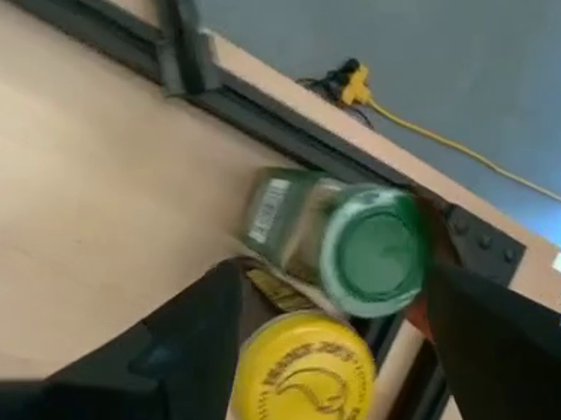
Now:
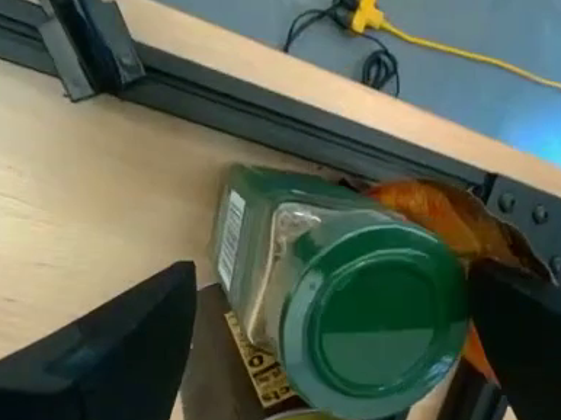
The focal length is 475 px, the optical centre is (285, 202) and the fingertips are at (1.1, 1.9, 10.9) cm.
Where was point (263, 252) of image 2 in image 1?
[302, 209]
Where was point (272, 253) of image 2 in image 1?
[309, 208]
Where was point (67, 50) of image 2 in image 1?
[172, 62]
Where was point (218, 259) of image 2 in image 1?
[250, 228]
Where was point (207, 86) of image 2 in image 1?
[261, 106]
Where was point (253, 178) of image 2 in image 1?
[289, 171]
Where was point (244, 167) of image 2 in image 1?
[280, 167]
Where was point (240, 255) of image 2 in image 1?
[279, 215]
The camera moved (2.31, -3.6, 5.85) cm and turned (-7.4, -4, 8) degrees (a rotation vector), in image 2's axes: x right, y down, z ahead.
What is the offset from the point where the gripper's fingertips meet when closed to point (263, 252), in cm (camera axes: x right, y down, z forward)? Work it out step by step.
Same point in image 1: (302, 209)
Lens distortion: small
Corrected for the turn = (302, 209) rotated by (7.4, 4, -8) degrees = (332, 143)
Parallax in y = 143 - 252 = -109 px
Pixels from centre = 143 - 202 = -59 px
Depth = (focal length * move down - pixels from centre * move ahead) / parallax = (475 * (-3.6) - (-59) * 5.85) / (-109) = (-1710 - (-345.15)) / (-109) = -1364.85 / (-109) = 12.5 cm
Right of the camera = (x - centre x) * depth / focal length = (263 - 285) * 12.5 / 475 = -0.6 cm
Down from the camera = (y - centre y) * depth / focal length = (252 - 202) * 12.5 / 475 = 1.3 cm
Offset = (right, down, depth) - fingertips = (-0.6, 1.3, 12.5) - (1.1, 1.9, 10.9) = (-1.7, -0.6, 1.6) cm
If I closed now, would that point be between the fingertips? no
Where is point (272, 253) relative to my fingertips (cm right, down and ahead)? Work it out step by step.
Same point in image 1: (309, 208)
Lens distortion: small
Corrected for the turn = (309, 208) rotated by (7.4, 4, -8) degrees = (339, 141)
Parallax in y = 141 - 253 = -112 px
Pixels from centre = 141 - 202 = -61 px
Depth = (focal length * move down - pixels from centre * move ahead) / parallax = (475 * (-3.6) - (-61) * 5.85) / (-112) = (-1710 - (-356.85)) / (-112) = -1353.15 / (-112) = 12.1 cm
Right of the camera = (x - centre x) * depth / focal length = (272 - 285) * 12.1 / 475 = -0.3 cm
Down from the camera = (y - centre y) * depth / focal length = (253 - 202) * 12.1 / 475 = 1.3 cm
Offset = (right, down, depth) - fingertips = (-0.3, 1.3, 12.1) - (1.1, 1.9, 10.9) = (-1.4, -0.6, 1.2) cm
If I closed now, would that point be between the fingertips? maybe
